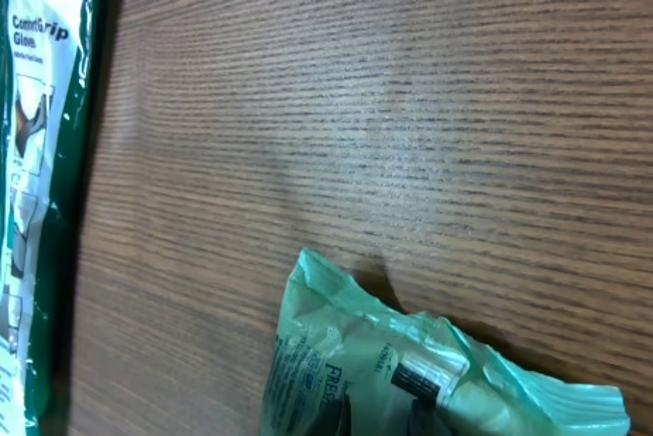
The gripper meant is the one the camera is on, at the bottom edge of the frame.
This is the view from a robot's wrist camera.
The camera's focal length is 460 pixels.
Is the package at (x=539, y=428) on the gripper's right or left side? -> That's right.
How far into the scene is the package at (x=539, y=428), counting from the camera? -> Depth: 8.9 cm.
